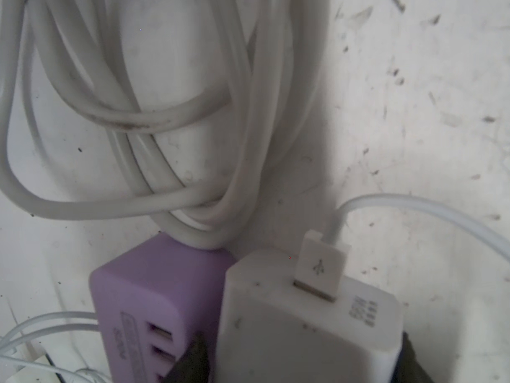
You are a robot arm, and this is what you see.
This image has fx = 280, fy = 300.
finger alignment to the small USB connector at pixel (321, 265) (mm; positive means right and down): [9, -35]
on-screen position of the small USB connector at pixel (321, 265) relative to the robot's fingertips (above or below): above
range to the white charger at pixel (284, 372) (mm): 78
